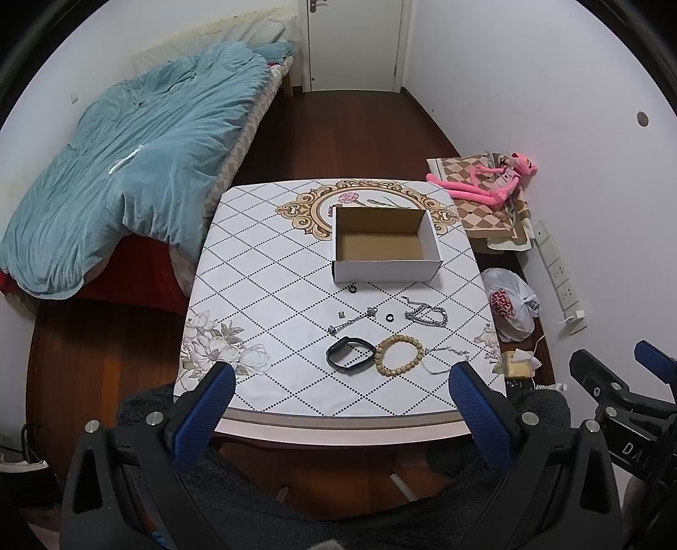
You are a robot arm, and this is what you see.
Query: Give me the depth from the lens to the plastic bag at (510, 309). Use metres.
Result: ~0.727 m
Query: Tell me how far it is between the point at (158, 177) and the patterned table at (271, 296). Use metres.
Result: ~0.364 m
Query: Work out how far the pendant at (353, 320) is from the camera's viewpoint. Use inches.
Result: ~16.8 in
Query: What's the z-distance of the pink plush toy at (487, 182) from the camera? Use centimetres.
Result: ~94.2 cm
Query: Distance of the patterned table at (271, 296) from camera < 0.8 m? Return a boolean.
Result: true
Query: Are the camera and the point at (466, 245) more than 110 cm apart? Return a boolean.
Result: false
